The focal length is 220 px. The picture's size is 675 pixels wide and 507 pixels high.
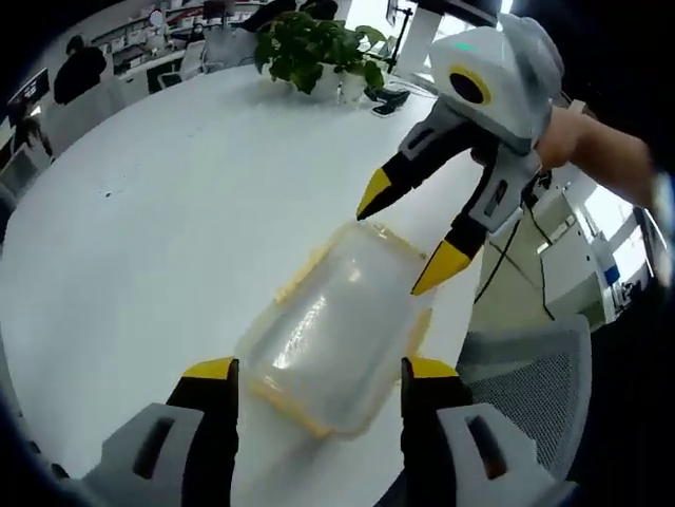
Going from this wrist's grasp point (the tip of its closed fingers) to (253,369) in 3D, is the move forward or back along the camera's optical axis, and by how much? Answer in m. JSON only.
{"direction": "forward", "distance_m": 0.061}

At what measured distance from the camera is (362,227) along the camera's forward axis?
305 millimetres

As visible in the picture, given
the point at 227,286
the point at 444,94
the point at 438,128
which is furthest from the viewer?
the point at 227,286

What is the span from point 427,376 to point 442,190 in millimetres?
438

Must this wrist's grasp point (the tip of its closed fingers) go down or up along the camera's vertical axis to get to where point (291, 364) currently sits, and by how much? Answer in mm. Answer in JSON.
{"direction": "down", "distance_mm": 54}

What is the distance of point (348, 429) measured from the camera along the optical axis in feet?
0.56

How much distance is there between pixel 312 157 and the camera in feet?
1.23

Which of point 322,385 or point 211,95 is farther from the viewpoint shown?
point 211,95

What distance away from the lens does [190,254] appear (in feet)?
0.76

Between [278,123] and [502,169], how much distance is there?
467 mm

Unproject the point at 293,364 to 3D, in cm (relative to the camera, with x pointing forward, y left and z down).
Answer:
(19.6, 3.7, 10.4)

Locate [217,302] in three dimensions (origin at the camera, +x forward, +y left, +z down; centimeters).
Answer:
(21.1, 12.0, 4.8)

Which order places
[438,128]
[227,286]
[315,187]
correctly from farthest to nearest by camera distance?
1. [315,187]
2. [227,286]
3. [438,128]

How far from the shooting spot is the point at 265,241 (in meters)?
0.26

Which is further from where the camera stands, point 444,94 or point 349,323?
point 349,323

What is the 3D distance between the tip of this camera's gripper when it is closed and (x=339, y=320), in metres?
0.11

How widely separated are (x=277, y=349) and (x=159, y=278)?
163mm

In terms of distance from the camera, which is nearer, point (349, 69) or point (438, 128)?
point (438, 128)

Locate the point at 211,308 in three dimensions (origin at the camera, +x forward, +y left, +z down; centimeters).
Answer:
(20.5, 12.6, 5.5)

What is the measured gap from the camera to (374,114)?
0.58m

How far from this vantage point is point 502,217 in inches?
4.41

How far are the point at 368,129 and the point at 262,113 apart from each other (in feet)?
0.89

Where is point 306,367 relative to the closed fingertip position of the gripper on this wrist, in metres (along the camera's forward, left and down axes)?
(0.073, 0.022, 0.056)

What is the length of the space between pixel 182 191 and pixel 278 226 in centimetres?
17.2

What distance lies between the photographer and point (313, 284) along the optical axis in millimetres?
247

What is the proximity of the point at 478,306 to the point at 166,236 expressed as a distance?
5.274 feet

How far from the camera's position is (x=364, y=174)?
378 millimetres
